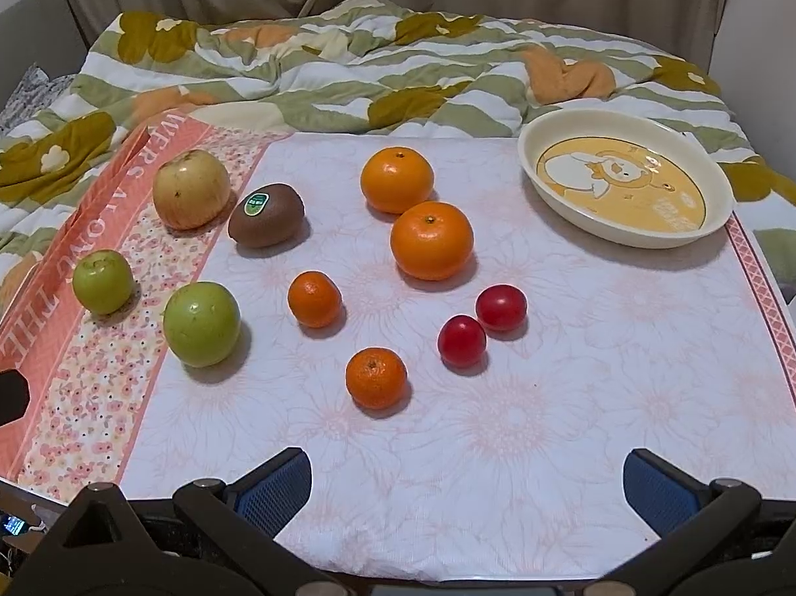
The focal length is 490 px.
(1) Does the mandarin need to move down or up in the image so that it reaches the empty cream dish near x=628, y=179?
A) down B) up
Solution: B) up
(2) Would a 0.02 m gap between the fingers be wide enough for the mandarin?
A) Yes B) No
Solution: B) No
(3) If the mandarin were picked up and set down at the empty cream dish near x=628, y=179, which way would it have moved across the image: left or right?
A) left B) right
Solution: B) right
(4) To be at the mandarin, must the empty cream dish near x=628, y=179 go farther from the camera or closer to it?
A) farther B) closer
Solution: B) closer
